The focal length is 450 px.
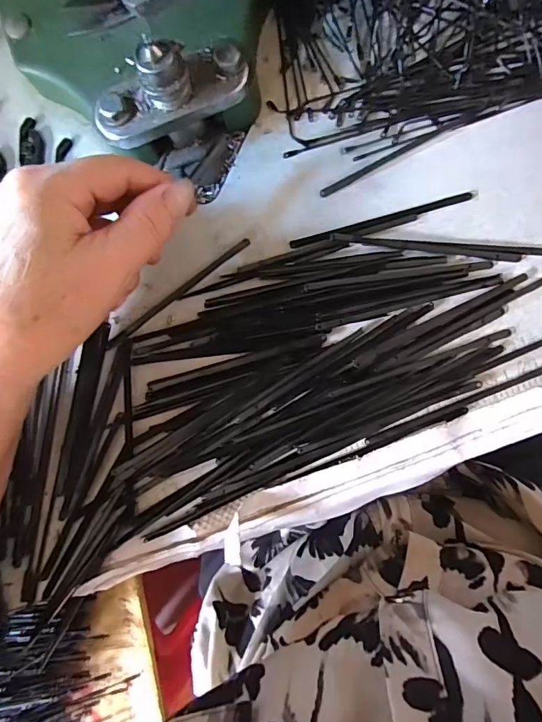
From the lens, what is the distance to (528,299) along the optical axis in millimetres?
233

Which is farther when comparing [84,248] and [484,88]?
[484,88]

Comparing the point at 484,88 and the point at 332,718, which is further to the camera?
the point at 484,88

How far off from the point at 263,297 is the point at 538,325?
14.5 centimetres

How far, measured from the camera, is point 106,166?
19.6 cm

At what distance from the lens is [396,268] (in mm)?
241

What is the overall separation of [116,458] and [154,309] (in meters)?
0.083

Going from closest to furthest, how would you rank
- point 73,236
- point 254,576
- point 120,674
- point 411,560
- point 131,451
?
1. point 73,236
2. point 131,451
3. point 411,560
4. point 254,576
5. point 120,674

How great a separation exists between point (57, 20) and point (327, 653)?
355mm

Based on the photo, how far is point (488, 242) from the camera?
0.781 feet

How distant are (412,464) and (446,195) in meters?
0.145

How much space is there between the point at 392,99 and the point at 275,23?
0.083 m

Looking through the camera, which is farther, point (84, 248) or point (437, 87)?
point (437, 87)

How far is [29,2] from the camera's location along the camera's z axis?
9.82 inches

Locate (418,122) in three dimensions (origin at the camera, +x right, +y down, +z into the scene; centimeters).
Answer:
(8.1, -13.2, 24.5)

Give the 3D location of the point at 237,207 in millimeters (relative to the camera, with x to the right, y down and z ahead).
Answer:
(-19, -87, 253)

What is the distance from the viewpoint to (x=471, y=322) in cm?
23.4

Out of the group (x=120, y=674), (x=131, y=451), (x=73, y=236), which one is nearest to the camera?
(x=73, y=236)

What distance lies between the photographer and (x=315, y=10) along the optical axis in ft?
0.812

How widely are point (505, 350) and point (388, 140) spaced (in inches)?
5.12

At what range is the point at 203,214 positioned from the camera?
256 mm

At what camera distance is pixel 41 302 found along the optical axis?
6.72 inches

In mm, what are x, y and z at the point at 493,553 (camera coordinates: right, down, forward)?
(138, 119, 276)
